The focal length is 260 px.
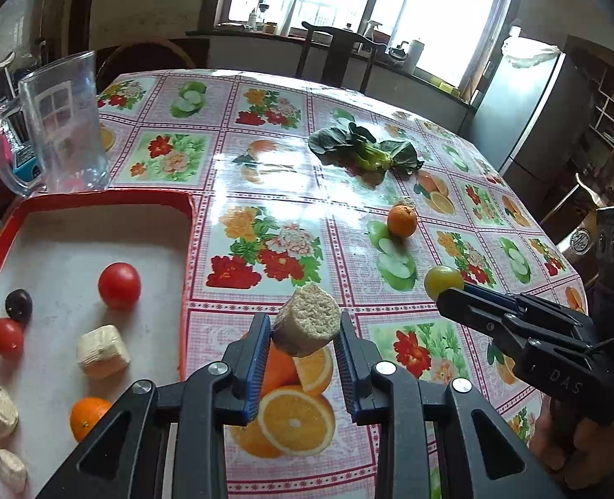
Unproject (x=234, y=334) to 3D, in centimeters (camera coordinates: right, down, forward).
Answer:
(-4.8, 5.7, 16.0)

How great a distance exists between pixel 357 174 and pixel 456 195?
0.187 m

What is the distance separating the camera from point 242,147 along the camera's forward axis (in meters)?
0.296

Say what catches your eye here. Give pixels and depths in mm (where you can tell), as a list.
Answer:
- dark plum (19, 305)
- red tray (186, 246)
- clear glass jug (60, 125)
- orange (402, 220): 254 mm
- leafy green vegetable (366, 150): 324 mm
- chair (334, 53): 1078 mm

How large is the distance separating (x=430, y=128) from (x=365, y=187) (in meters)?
0.328

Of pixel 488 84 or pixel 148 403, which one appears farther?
pixel 488 84

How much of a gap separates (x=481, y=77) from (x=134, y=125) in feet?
6.506

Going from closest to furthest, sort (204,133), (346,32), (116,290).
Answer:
(116,290)
(204,133)
(346,32)

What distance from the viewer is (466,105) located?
133.0 cm

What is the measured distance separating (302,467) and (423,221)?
293 millimetres

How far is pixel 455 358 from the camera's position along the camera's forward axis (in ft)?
0.613

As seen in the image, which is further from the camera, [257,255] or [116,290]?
[257,255]

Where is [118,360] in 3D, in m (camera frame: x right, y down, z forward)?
(-0.106, 0.062, 0.107)

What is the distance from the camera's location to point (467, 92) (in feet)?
4.332

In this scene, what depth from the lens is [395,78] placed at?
1243 mm

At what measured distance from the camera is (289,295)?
191 mm

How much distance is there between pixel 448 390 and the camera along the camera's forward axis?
2.58 inches

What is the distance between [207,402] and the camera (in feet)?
0.201
